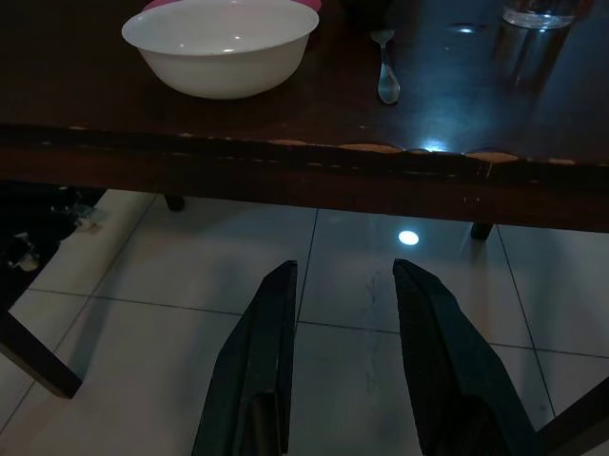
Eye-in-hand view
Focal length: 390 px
> How far from the camera would you say the spot at pixel <565, 36> is? I need it in mm.
The spot at pixel <565, 36> has a depth from the camera of 389 millimeters.
> How far from the camera would you say the spot at pixel <422, 29> is? I need it in mm.
The spot at pixel <422, 29> has a depth from the camera of 413 millimeters.
> How far from the camera would you say the spot at pixel <256, 197> is? I need it in mm.
The spot at pixel <256, 197> has a depth from the camera of 268 millimeters.
> How far from the camera would you say the spot at pixel <15, 336> is? I need it in mm.
The spot at pixel <15, 336> has a depth from the camera of 715 millimeters.
> How far from the camera would you say the spot at pixel <543, 208> is? I need it in mm.
The spot at pixel <543, 208> has a depth from the camera of 245 millimeters.
> How far from the camera would you say the spot at pixel <86, 98> is? I need it in mm.
The spot at pixel <86, 98> has a depth from the camera of 310 millimeters.
> Can you tell how far the spot at pixel <129, 159> is from the camera? I need it in mm.
From where the picture was taken, the spot at pixel <129, 159> is about 272 millimeters away.
